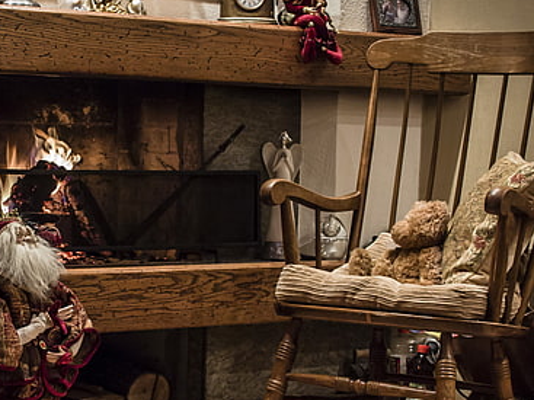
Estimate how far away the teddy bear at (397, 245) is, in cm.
318.0
